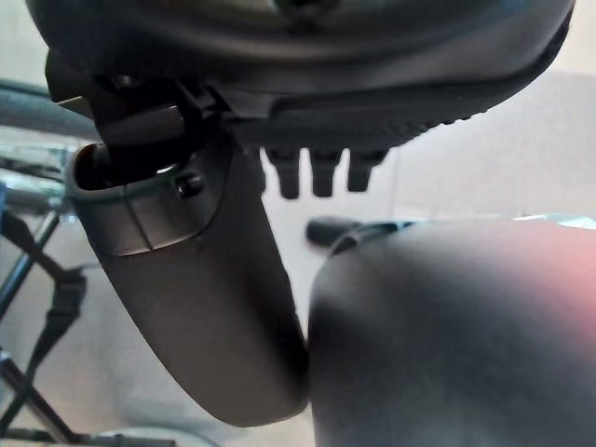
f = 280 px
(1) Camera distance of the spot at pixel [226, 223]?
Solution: 62 mm, roughly.
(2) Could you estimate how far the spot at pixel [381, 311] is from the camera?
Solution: Somewhere near 74 mm.
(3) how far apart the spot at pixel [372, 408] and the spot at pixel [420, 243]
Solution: That's roughly 46 mm.
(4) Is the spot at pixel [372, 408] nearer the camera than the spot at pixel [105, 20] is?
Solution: No.
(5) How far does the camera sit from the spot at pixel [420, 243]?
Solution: Looks like 84 mm.
